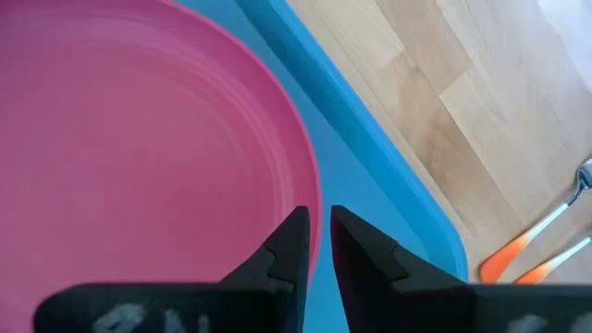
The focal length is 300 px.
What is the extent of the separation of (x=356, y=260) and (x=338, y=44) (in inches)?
7.73

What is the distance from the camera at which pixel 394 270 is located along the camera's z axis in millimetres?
61

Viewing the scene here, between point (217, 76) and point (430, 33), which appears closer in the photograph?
point (217, 76)

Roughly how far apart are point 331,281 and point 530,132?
22.9 centimetres

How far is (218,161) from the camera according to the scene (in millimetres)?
205

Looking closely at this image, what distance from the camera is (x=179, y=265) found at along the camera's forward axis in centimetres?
20.0

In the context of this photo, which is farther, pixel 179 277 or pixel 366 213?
pixel 366 213

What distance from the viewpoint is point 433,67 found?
252 mm

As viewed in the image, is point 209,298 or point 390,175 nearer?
point 209,298

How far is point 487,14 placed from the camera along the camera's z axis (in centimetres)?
26.4

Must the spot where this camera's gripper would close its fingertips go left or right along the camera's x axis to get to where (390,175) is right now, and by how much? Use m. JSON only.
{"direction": "right", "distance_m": 0.063}

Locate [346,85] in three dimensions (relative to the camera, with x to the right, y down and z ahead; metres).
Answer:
(0.036, -0.056, 0.210)

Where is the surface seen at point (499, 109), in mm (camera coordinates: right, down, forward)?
(185, -51, 267)

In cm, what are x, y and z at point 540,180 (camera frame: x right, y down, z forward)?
(23.1, 1.4, 27.8)

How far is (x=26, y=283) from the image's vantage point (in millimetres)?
181

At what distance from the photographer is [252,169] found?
0.208 metres

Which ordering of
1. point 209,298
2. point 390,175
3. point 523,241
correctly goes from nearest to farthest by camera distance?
point 209,298 < point 390,175 < point 523,241

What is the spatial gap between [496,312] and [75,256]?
0.740ft

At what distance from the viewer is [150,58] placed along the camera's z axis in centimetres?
19.2

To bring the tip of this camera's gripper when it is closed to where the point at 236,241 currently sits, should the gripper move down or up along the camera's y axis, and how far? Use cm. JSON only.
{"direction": "down", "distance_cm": 3.4}

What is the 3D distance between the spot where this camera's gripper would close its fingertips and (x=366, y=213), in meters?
0.137

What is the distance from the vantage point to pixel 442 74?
253 mm

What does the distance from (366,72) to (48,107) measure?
218 millimetres

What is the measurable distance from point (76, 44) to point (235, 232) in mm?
151

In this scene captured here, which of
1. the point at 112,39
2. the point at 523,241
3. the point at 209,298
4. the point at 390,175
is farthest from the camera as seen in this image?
the point at 523,241

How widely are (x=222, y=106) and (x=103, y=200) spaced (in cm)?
9.7

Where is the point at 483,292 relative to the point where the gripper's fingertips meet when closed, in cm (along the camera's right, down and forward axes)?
(1.1, -0.4, -7.5)
